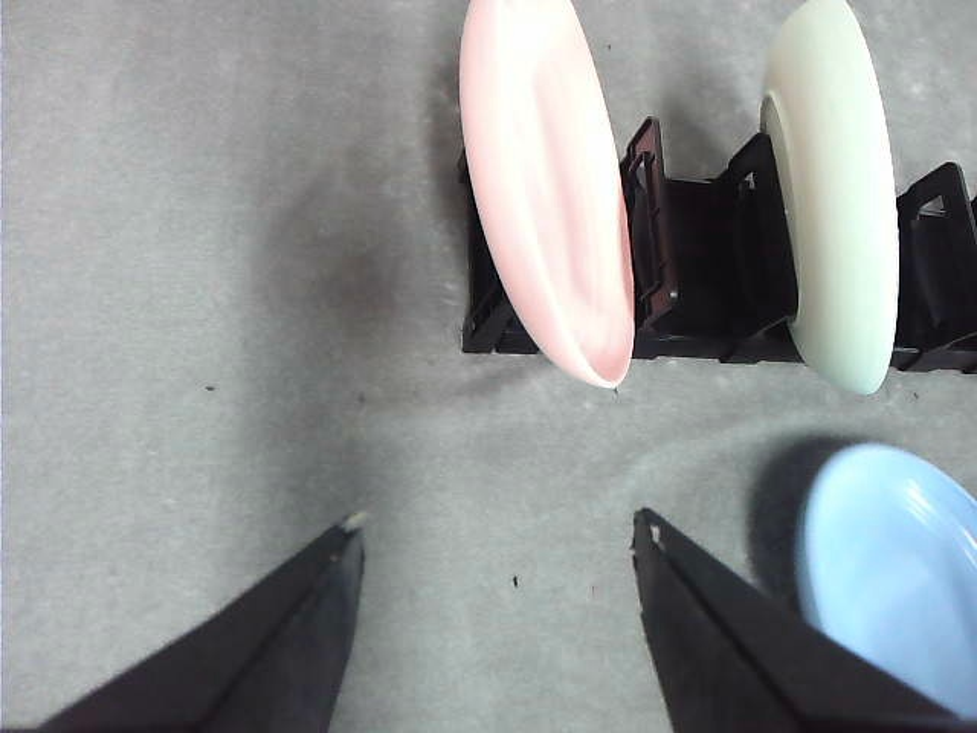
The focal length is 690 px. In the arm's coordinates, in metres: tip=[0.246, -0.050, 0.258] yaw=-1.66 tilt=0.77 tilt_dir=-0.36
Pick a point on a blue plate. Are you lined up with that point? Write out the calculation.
Blue plate: pixel (887, 538)
Where the gripper would land if it went straight down: (379, 604)
Error right in the picture ≈ 0.299 m
Error up in the picture ≈ 0.041 m
Picture right, in the arm's axes = (cos(yaw), sin(yaw)) = (cos(-1.66), sin(-1.66)) = (-0.089, -0.996)
Picture up, in the arm's axes = (-sin(yaw), cos(yaw)) = (0.996, -0.089)
Move = error right × picture right + error up × picture up = 0.299 × (-0.089, -0.996) + 0.041 × (0.996, -0.089) = (0.014, -0.301) m
Target = tip + move = (0.246, -0.050) + (0.014, -0.301) = (0.260, -0.351) m
Distance to move = √(0.014² + (-0.301)²) = 0.301 m
Lined up (within 0.02 m)? 0.301 ≥ 0.02, so no
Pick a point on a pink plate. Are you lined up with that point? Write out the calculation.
Pink plate: pixel (577, 252)
Where the gripper would land if it went straight down: (379, 604)
Error right in the picture ≈ 0.081 m
Error up in the picture ≈ 0.164 m
Picture right, in the arm's axes = (cos(yaw), sin(yaw)) = (cos(-1.66), sin(-1.66)) = (-0.089, -0.996)
Picture up, in the arm's axes = (-sin(yaw), cos(yaw)) = (0.996, -0.089)
Move = error right × picture right + error up × picture up = 0.081 × (-0.089, -0.996) + 0.164 × (0.996, -0.089) = (0.156, -0.095) m
Target = tip + move = (0.246, -0.050) + (0.156, -0.095) = (0.402, -0.145) m
Distance to move = √(0.156² + (-0.095)²) = 0.183 m
Lined up (within 0.02 m)? 0.183 ≥ 0.02, so no
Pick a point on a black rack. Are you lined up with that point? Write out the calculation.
Black rack: pixel (710, 240)
Where the gripper would land if it went straight down: (379, 604)
Error right in the picture ≈ 0.191 m
Error up in the picture ≈ 0.218 m
Picture right, in the arm's axes = (cos(yaw), sin(yaw)) = (cos(-1.66), sin(-1.66)) = (-0.089, -0.996)
Picture up, in the arm's axes = (-sin(yaw), cos(yaw)) = (0.996, -0.089)
Move = error right × picture right + error up × picture up = 0.191 × (-0.089, -0.996) + 0.218 × (0.996, -0.089) = (0.200, -0.210) m
Target = tip + move = (0.246, -0.050) + (0.200, -0.210) = (0.446, -0.260) m
Distance to move = √(0.200² + (-0.210)²) = 0.290 m
Lined up (within 0.02 m)? 0.290 ≥ 0.02, so no
